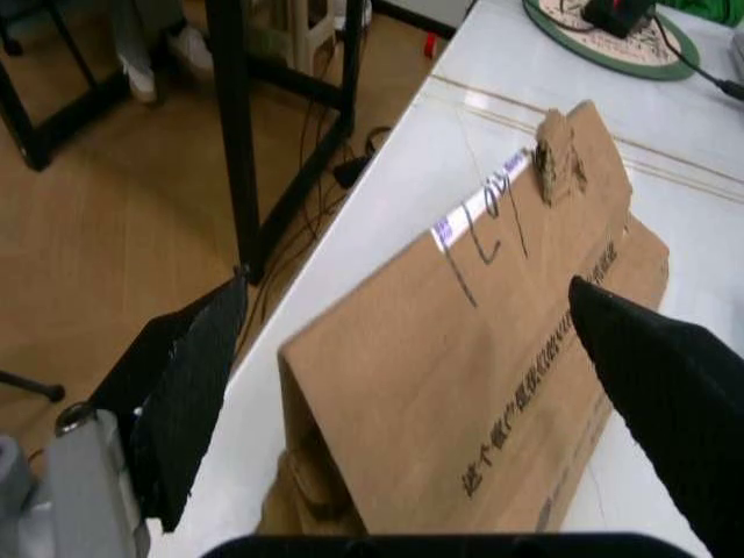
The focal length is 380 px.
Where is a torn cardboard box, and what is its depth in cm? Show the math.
Position in the image: (445, 401)
Opposite edges: (383, 266), (571, 496)
Size in pixels = √((571 - 383)² + (496 - 266)²) = 297 px
True size ≈ 10.2 cm
Depth = focal length × true size / size in pixels = 380 × 10.2 / 297 = 13.1 cm
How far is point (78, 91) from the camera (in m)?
1.57
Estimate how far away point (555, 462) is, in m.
0.14
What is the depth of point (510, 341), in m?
0.14
